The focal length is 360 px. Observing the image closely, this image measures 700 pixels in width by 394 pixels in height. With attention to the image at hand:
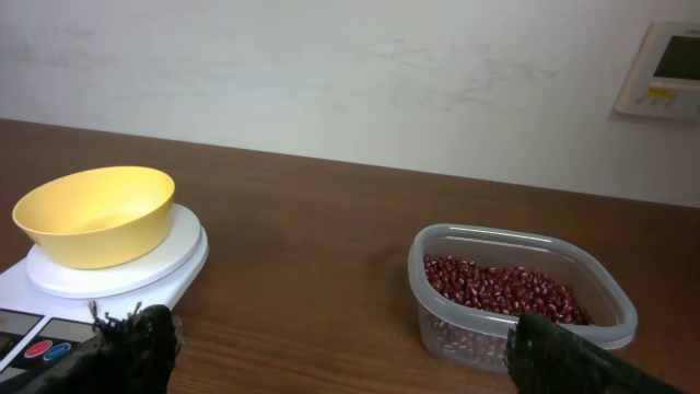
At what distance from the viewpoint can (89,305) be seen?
279 mm

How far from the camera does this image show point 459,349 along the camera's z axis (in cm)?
27.3

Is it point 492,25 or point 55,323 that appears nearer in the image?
point 55,323

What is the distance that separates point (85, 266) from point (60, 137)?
0.490 m

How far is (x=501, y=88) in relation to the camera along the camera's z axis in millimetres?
546

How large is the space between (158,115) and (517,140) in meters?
0.631

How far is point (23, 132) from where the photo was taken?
0.641 metres

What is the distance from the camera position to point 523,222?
1.643ft

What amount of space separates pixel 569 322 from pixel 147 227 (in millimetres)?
353

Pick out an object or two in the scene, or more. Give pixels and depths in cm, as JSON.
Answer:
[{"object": "tub", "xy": [459, 335], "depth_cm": 26.2}]

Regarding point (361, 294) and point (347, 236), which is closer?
point (361, 294)

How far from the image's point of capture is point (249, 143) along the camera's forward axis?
64.7 centimetres

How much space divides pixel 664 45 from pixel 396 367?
21.98 inches

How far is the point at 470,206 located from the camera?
0.531 meters

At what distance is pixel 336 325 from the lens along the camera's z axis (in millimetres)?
315

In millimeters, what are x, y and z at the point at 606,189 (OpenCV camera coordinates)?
(440, -11, 596)

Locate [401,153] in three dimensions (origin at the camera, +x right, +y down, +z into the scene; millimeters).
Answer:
(95, -74, 617)

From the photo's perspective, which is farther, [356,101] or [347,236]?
[356,101]
